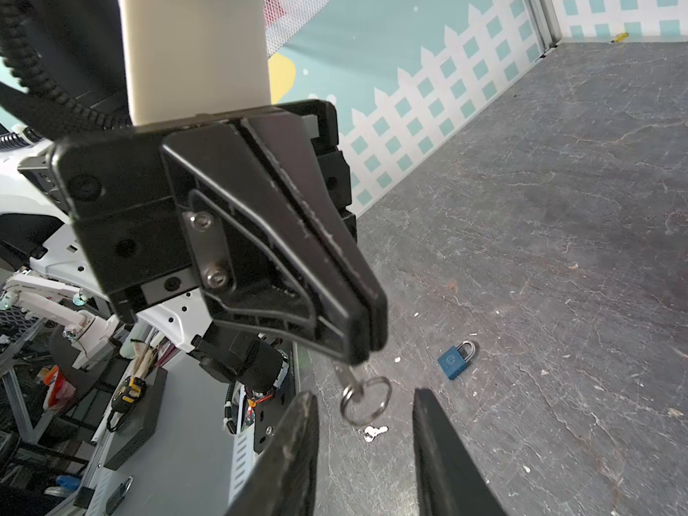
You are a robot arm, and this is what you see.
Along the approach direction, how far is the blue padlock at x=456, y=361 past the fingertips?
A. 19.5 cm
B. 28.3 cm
A.
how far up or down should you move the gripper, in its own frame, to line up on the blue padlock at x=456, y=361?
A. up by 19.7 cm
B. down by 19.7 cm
B.
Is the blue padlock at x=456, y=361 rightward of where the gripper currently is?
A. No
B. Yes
B.
